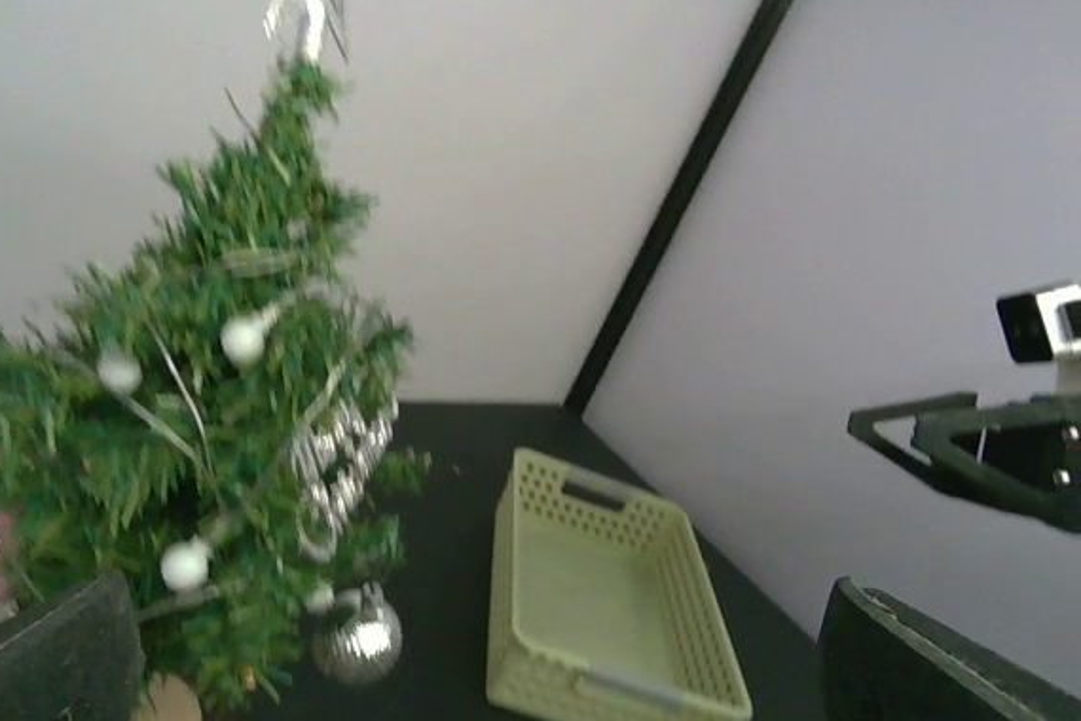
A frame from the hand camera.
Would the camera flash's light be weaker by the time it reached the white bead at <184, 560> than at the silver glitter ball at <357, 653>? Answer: no
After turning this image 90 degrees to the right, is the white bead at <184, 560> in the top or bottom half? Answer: top
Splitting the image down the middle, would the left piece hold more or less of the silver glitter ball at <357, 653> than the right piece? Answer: more
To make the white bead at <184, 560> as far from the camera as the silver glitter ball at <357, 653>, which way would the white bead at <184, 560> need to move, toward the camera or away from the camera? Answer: away from the camera
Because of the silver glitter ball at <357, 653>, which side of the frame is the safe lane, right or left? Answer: right
